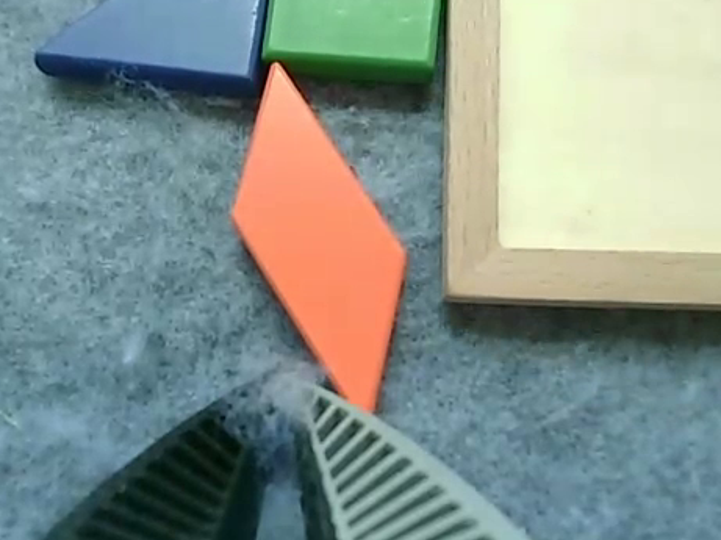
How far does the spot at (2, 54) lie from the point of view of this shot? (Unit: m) 0.150 metres.
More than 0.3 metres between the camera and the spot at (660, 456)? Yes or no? No.
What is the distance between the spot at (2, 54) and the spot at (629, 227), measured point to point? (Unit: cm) 13.5 centimetres.
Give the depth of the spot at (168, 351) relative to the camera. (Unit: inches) 5.4 inches.
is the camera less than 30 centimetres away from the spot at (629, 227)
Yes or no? Yes.
